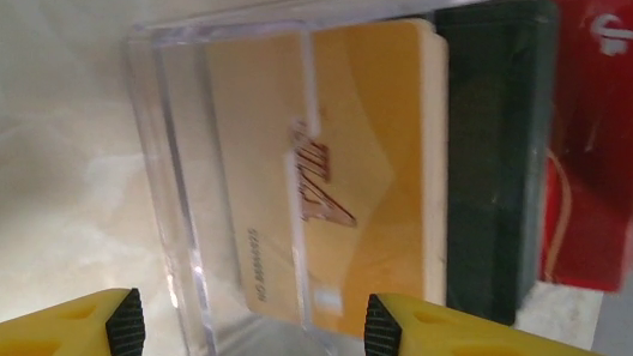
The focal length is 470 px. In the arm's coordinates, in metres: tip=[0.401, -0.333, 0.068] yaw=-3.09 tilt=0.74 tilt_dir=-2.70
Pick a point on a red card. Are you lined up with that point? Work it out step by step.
Red card: at (595, 150)
Going straight down, the gripper lands at: (142, 240)
Offset right in the picture ~ 0.101 m
Offset up in the picture ~ 0.024 m
Picture right, in the arm's axes = (cos(yaw), sin(yaw)) = (cos(-3.09), sin(-3.09)) = (-0.999, -0.052)
Picture up, in the arm's axes = (-sin(yaw), cos(yaw)) = (0.052, -0.999)
Move = offset right * picture right + offset up * picture up = 0.101 * (-0.999, -0.052) + 0.024 * (0.052, -0.999) = (-0.100, -0.029) m
Target = tip + move = (0.401, -0.333) + (-0.100, -0.029) = (0.301, -0.362) m
Length of the move = sqrt((-0.100)**2 + (-0.029)**2) = 0.104 m
Lined up (within 0.02 m)? 0.104 >= 0.02, so no
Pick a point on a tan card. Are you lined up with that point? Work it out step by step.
Tan card: at (385, 150)
Going straight down, the gripper lands at: (142, 240)
Offset right in the picture ~ 0.036 m
Offset up in the picture ~ 0.029 m
Picture right, in the arm's axes = (cos(yaw), sin(yaw)) = (cos(-3.09), sin(-3.09)) = (-0.999, -0.052)
Picture up, in the arm's axes = (-sin(yaw), cos(yaw)) = (0.052, -0.999)
Move = offset right * picture right + offset up * picture up = 0.036 * (-0.999, -0.052) + 0.029 * (0.052, -0.999) = (-0.034, -0.031) m
Target = tip + move = (0.401, -0.333) + (-0.034, -0.031) = (0.367, -0.364) m
Length of the move = sqrt((-0.034)**2 + (-0.031)**2) = 0.046 m
Lined up (within 0.02 m)? 0.046 >= 0.02, so no
